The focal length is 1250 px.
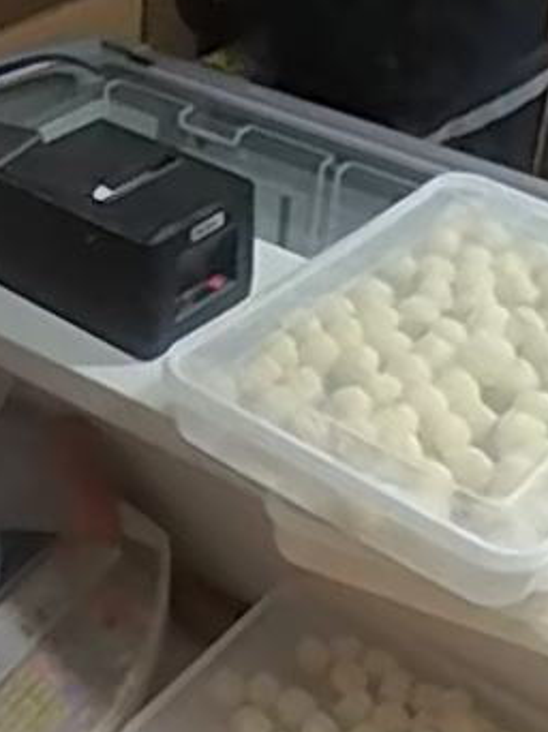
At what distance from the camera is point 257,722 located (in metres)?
0.839

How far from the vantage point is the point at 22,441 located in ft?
3.108

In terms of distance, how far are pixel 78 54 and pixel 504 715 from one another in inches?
47.80

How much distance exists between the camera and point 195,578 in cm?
98.6

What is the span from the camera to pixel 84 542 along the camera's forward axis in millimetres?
886

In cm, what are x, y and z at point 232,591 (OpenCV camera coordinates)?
(-3.3, 18.0, 99.1)

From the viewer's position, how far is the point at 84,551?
0.885 metres

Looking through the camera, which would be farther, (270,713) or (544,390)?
(270,713)

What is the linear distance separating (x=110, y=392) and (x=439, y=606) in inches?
10.76

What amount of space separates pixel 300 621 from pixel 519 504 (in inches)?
14.85

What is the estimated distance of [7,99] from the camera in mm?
1636

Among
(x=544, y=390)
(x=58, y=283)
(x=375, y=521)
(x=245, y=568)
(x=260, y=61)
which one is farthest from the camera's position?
(x=260, y=61)

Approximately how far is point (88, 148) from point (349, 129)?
0.981 metres

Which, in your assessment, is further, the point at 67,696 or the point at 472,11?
the point at 472,11

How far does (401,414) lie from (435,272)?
0.137 meters

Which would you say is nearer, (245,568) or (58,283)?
(58,283)

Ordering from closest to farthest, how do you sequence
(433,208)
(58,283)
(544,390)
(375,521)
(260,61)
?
(375,521) → (544,390) → (433,208) → (58,283) → (260,61)

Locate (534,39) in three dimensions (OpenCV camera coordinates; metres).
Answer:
(0.395, -0.496, 1.944)

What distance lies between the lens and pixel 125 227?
2.577ft

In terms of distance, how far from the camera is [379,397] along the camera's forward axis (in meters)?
0.639

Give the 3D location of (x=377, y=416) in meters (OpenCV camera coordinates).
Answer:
(0.052, 0.025, 0.624)

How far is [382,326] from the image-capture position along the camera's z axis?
0.692 m

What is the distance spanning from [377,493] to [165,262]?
0.960 feet
